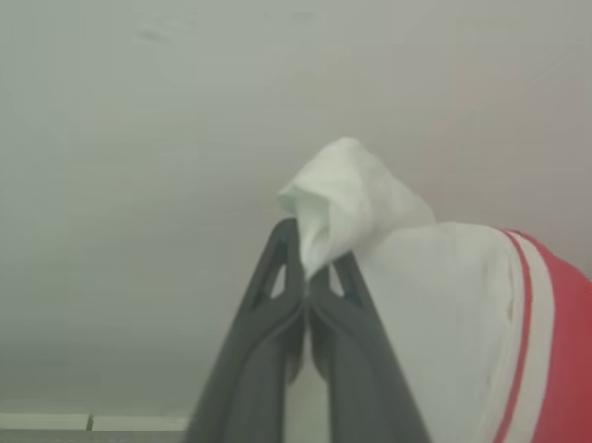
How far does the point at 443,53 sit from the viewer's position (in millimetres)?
267

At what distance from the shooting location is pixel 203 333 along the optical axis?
0.398 meters

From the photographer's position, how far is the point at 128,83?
277mm

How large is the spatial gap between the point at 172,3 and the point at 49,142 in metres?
0.115

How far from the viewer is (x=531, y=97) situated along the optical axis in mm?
283

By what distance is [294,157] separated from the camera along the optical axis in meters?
0.306

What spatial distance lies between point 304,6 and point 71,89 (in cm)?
13.8

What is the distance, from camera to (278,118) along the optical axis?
290 mm

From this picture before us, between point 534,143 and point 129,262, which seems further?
point 129,262

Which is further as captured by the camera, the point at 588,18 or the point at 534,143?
the point at 534,143

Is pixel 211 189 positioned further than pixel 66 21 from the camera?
Yes

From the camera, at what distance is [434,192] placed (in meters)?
0.323

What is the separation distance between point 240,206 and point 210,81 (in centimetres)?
8.7

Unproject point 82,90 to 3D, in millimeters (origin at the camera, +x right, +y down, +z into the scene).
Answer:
(-120, -74, 280)

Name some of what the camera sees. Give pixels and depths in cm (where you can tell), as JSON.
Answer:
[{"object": "pale wall", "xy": [86, 53], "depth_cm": 26.8}, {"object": "white strip", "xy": [82, 421]}]

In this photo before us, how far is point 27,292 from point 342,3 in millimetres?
299

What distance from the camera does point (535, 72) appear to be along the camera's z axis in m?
0.274

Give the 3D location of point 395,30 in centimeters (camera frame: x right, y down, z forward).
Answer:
(5.3, -10.3, 26.0)
